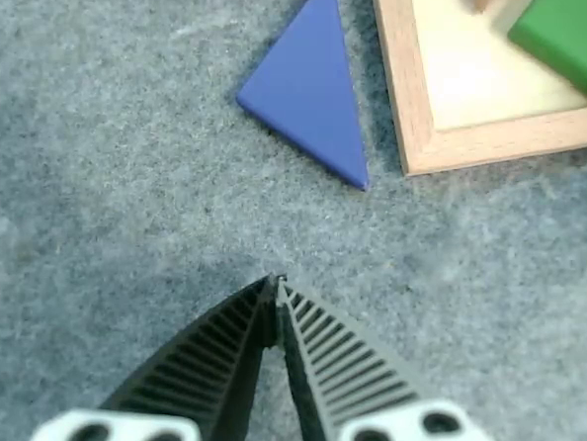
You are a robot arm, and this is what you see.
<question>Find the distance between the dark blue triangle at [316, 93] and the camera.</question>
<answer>12.8 cm</answer>
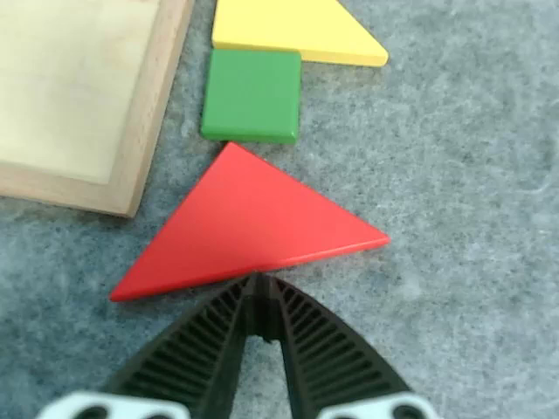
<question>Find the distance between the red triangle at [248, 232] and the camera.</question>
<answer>13.0 cm</answer>
